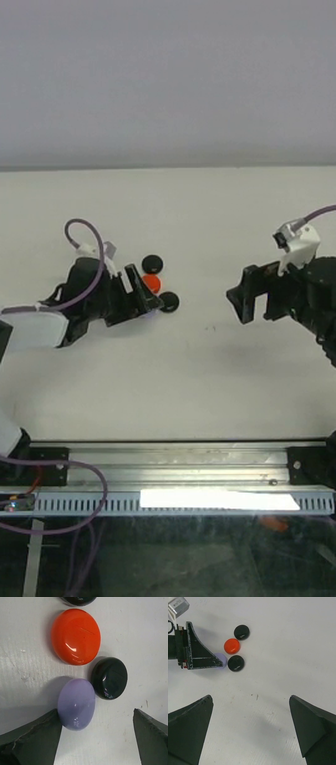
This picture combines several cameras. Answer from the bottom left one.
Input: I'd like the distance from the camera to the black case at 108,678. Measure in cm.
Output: Somewhere near 16.5 cm.
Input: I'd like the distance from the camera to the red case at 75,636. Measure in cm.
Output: Somewhere near 13.1 cm.
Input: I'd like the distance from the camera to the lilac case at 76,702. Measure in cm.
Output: Somewhere near 13.0 cm.
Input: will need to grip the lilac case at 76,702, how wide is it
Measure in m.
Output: Best guess: 0.035 m.
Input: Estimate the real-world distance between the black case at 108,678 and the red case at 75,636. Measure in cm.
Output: Somewhere around 5.6 cm.
